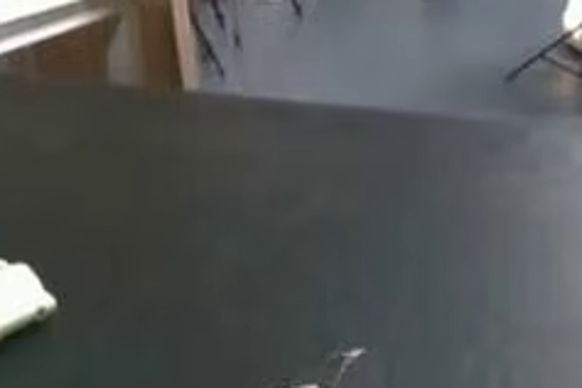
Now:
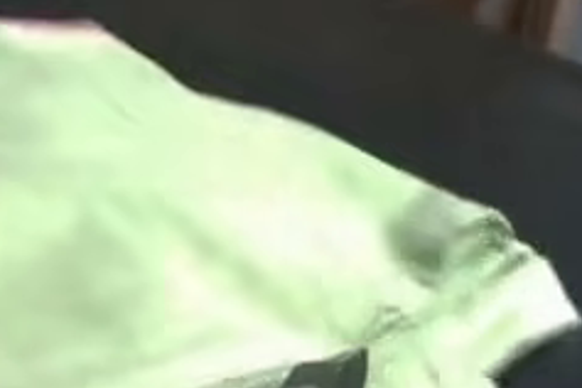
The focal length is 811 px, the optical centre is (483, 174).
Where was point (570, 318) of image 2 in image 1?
[39, 301]
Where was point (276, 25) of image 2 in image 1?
out of view
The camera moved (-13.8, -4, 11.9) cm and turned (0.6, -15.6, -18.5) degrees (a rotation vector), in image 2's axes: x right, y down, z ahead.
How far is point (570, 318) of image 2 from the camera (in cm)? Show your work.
Same point in image 1: (39, 301)
Lens distortion: small
Without the rotation = (39, 301) rotated by (-0.6, 15.6, 18.5) degrees = (275, 197)
Shift in x = 275 − 570 = -295 px
Pixels from centre = 275 − 483 = -208 px
Depth = (focal length × move right − pixels from centre × move ahead) / shift = (811 × (-13.8) − (-208) × 11.9) / (-295) = (-11191.8 − (-2475.2)) / (-295) = -8716.6 / (-295) = 29.5 cm
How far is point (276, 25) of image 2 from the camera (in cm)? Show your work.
Same point in image 1: out of view, so can't triangulate
Depth by eye ≈ 54.7 cm
